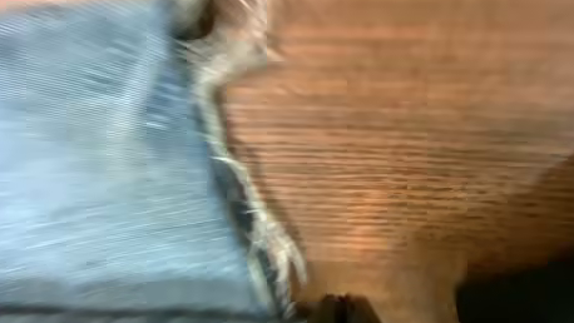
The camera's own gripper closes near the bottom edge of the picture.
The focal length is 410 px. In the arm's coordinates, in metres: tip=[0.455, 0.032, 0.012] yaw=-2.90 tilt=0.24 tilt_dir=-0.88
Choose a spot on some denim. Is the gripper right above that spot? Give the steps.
Denim: pixel (98, 227)
Spot straight below the gripper: (350, 273)
Error right in the image ≈ -0.077 m
Error up in the image ≈ 0.009 m
Image right, in the arm's axes = (cos(yaw), sin(yaw)) = (cos(-2.90), sin(-2.90)) = (-0.971, -0.239)
Image up, in the arm's axes = (-sin(yaw), cos(yaw)) = (0.239, -0.971)
Move = error right · image right + error up · image up = -0.077 · (-0.971, -0.239) + 0.009 · (0.239, -0.971) = (0.077, 0.010) m
New position = tip + move = (0.455, 0.032) + (0.077, 0.010) = (0.532, 0.042) m
Distance to move = √(0.077² + 0.010²) = 0.078 m
Lined up (within 0.02 m)? 0.078 ≥ 0.02, so no
